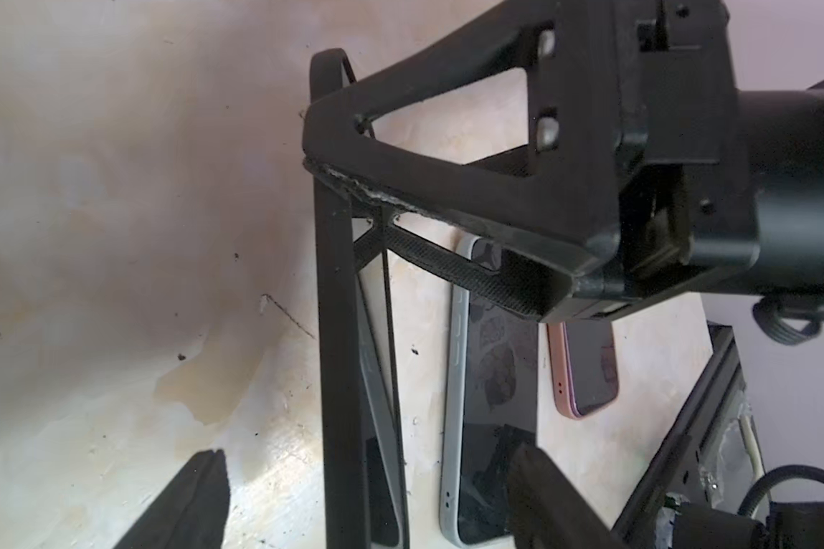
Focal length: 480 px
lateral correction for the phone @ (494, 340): right 76 mm
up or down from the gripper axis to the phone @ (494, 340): down
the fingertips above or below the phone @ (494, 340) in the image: below
